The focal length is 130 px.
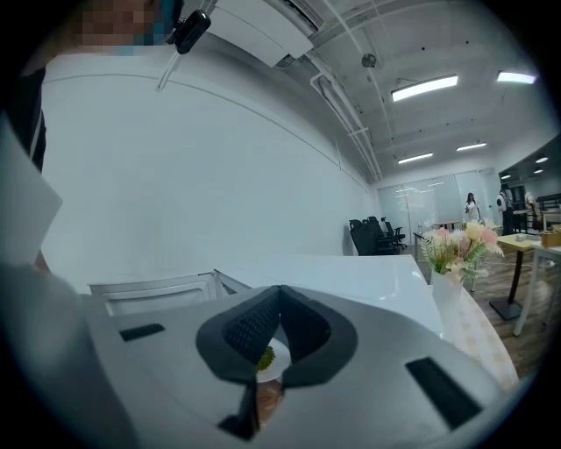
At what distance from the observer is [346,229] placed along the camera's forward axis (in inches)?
79.89

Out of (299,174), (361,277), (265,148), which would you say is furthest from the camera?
(299,174)

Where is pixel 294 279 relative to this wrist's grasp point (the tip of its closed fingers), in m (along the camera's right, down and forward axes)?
(0.031, 0.047, 0.117)

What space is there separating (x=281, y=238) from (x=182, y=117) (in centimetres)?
104.3

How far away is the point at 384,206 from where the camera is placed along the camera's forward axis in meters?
4.374

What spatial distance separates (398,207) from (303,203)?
5005 millimetres

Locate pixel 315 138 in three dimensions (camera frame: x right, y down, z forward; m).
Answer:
(0.485, -1.199, 1.657)

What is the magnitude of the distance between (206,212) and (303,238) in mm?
840

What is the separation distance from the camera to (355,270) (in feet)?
0.728

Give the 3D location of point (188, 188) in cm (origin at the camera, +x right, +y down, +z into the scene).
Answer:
(-46.9, -17.7, 58.5)

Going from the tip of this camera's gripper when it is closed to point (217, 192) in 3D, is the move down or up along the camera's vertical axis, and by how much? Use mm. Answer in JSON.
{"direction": "up", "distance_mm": 225}

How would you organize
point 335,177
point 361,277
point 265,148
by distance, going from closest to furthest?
1. point 361,277
2. point 265,148
3. point 335,177

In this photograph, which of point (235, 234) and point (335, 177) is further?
point (335, 177)

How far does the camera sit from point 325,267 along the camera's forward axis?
0.267m

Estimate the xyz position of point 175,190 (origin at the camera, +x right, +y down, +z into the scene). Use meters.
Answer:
(-0.514, -0.157, 0.539)

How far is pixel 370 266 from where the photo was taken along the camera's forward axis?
0.740 ft

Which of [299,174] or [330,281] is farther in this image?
[299,174]

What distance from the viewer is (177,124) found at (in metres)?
0.531

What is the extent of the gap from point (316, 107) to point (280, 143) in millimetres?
1709

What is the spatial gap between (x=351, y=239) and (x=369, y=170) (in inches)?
148.30

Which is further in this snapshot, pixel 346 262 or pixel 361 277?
pixel 346 262

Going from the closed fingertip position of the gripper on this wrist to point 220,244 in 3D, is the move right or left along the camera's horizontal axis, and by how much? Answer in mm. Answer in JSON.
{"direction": "left", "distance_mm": 321}

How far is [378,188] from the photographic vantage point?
446.9cm

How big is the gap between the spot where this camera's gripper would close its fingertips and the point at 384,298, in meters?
0.128

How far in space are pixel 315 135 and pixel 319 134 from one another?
7.50 inches

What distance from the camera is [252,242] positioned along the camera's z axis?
0.818 m

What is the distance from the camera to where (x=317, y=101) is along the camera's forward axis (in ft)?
6.110
